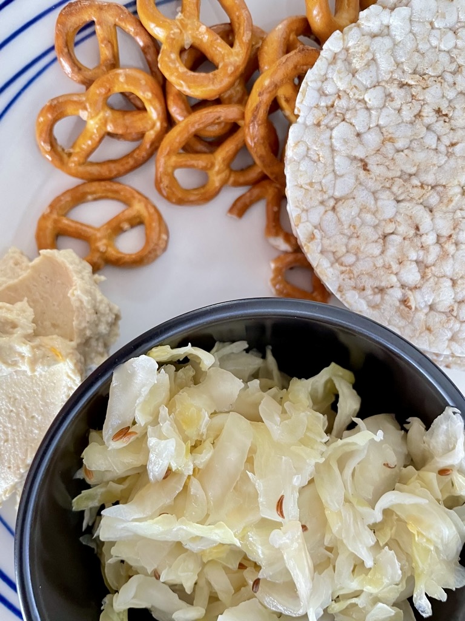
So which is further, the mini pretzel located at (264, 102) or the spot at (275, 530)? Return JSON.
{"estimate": "mini pretzel located at (264, 102)"}
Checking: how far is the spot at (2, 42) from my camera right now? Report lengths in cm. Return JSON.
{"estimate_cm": 29.5}
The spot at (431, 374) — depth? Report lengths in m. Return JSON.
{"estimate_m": 0.245}
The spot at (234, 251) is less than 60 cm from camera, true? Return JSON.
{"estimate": true}
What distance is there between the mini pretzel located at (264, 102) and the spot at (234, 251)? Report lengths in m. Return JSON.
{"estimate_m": 0.053}
